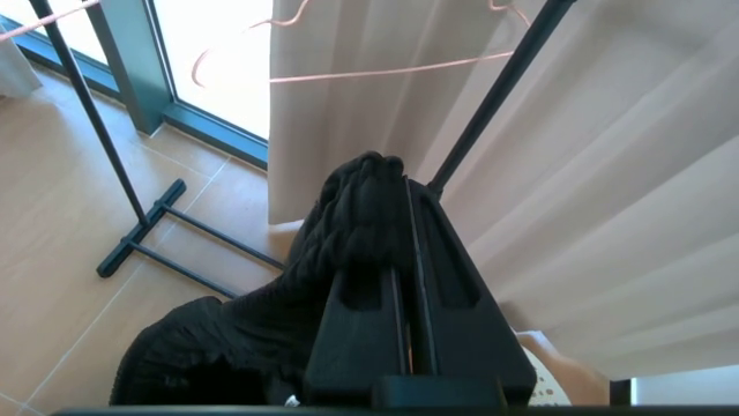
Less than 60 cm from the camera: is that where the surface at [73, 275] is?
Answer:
No.
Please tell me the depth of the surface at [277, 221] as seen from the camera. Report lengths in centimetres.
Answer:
Its depth is about 129.2 cm.
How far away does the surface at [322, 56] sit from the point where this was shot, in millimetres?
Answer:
Roughly 779 mm from the viewpoint.
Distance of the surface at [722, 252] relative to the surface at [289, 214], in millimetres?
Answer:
Close to 1122 mm.
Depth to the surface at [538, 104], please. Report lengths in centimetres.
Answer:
65.2 cm.
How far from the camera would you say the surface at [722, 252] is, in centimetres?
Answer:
Around 72.7 cm.
